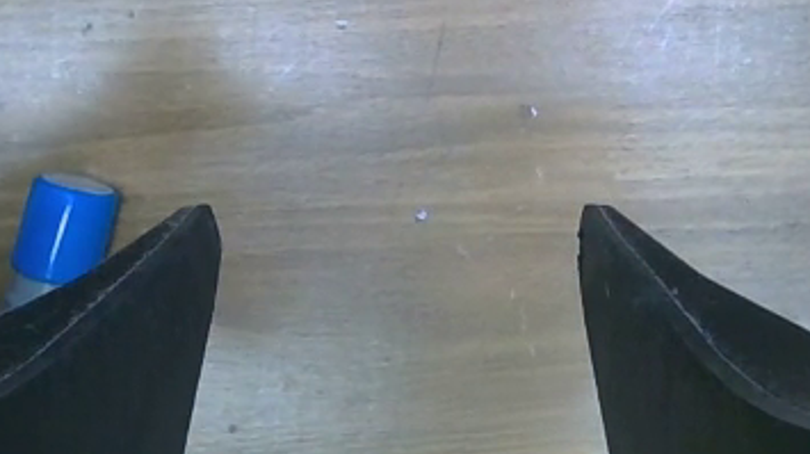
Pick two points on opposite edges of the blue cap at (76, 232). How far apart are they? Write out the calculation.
Real size ~ 2.7 cm
Edge pixels: (23, 218), (107, 241)
Size in the image = sqrt((107 - 23)**2 + (241 - 218)**2) = 87 px
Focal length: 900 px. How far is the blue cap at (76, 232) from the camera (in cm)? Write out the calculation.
Depth = focal length * real size / size in the image = 900 * 2.7 / 87 = 27.9 cm
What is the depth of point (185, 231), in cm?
13.4
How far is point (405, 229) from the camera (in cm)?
29.4
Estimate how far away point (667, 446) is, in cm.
9.4
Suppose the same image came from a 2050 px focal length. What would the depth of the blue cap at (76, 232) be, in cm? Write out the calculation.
Depth = focal length * real size / size in the image = 2050 * 2.7 / 87 = 63.6 cm
